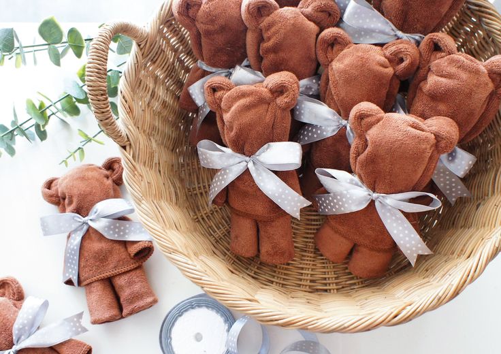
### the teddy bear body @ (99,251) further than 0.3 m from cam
yes

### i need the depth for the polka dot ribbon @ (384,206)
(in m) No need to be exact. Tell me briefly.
I'd say 0.57 m.

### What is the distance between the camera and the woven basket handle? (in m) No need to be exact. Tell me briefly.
Its depth is about 0.54 m.

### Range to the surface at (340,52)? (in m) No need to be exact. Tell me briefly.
0.59 m or so.

